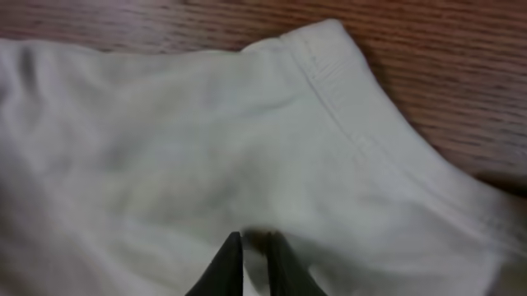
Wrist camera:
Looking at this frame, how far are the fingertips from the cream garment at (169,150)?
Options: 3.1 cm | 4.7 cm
4.7 cm
